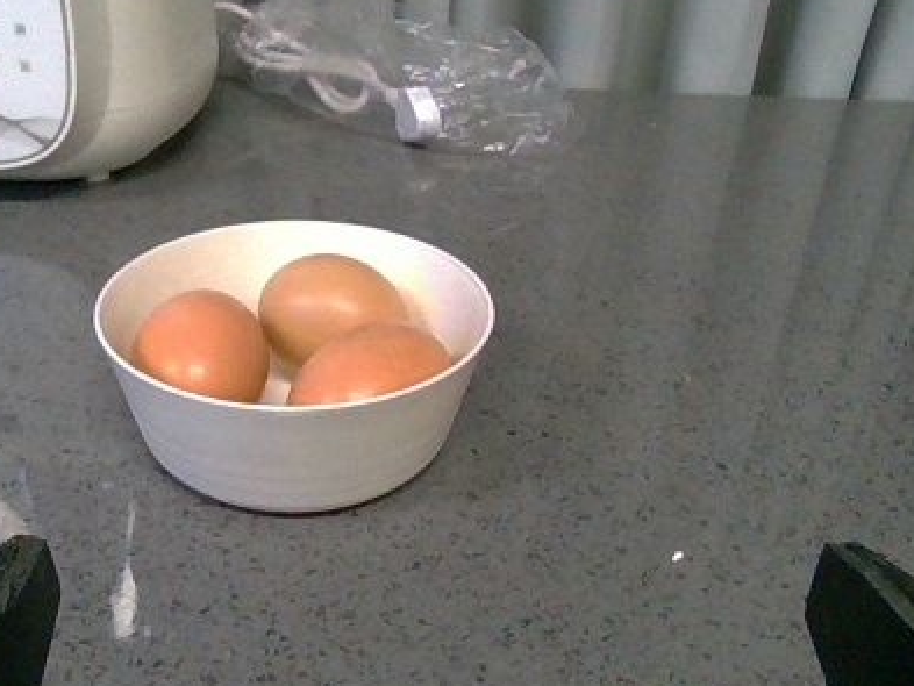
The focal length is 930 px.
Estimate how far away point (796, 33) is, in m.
0.67
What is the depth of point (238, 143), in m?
0.56
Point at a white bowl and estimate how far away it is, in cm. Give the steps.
Pixel: (270, 456)
Endpoints: (112, 367), (473, 367)
Size in pixels = 473 − 112 = 361 px
Physical size ≈ 9.6 cm
Depth = focal length × physical size / size in pixels = 930 × 9.6 / 361 = 24.7 cm
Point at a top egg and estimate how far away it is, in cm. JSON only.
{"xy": [317, 298], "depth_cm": 29.3}
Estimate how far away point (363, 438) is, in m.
0.24
